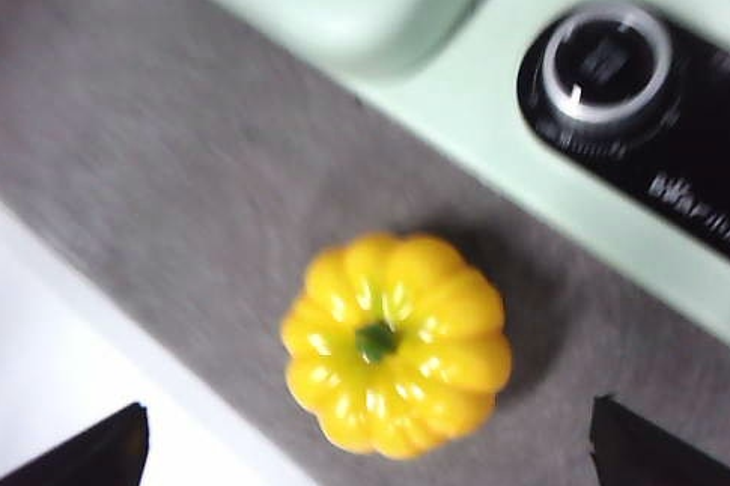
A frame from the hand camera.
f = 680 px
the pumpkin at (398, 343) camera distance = 22 centimeters
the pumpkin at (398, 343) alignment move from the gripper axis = 1 centimeter to the right, 4 centimeters down
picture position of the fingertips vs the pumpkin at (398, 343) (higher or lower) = lower
